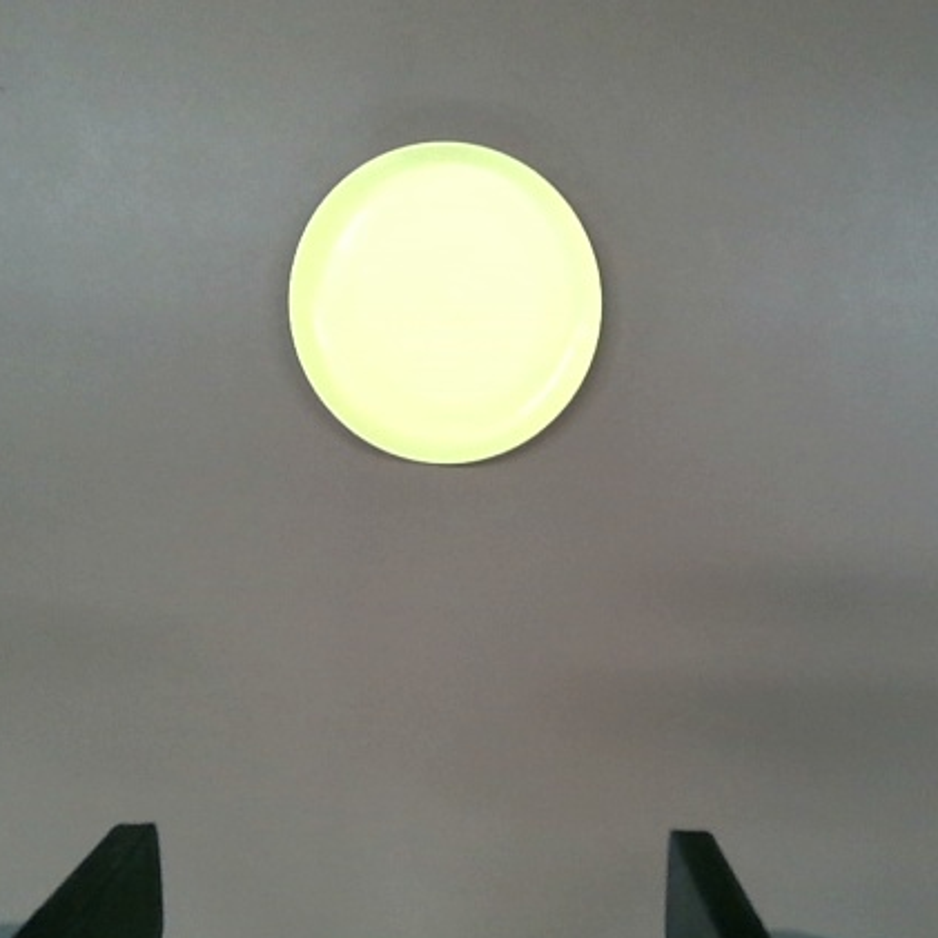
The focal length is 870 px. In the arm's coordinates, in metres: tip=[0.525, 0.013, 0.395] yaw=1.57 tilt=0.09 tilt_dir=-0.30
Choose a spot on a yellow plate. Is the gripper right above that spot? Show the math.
Yellow plate: at (446, 299)
Going straight down, the gripper lands at: (472, 507)
Offset right in the image ≈ -0.014 m
Offset up in the image ≈ 0.130 m
Image right, in the arm's axes = (cos(yaw), sin(yaw)) = (cos(1.57), sin(1.57)) = (0.001, 1.000)
Image up, in the arm's axes = (-sin(yaw), cos(yaw)) = (-1.000, 0.001)
Move = offset right * image right + offset up * image up = -0.014 * (0.001, 1.000) + 0.130 * (-1.000, 0.001) = (-0.130, -0.014) m
Target = tip + move = (0.525, 0.013) + (-0.130, -0.014) = (0.395, -0.001) m
Length of the move = sqrt((-0.130)^2 + (-0.014)^2) = 0.131 m
Lined up (within 0.02 m)? 0.131 >= 0.02, so no
